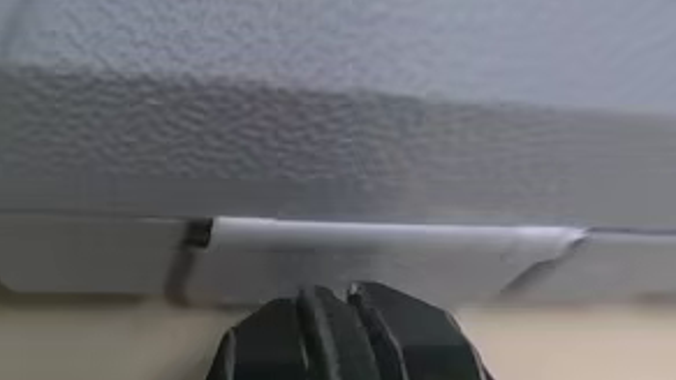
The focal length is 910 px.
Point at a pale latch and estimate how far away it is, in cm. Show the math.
Pixel: (359, 256)
Edge pixels: (181, 262), (547, 262)
Size in the image = 547 − 181 = 366 px
Actual size ≈ 4.2 cm
Distance from the camera = focal length × actual size / size in the image = 910 × 4.2 / 366 = 10.4 cm
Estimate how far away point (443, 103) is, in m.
0.079
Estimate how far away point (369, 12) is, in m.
0.080
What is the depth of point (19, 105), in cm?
7.1
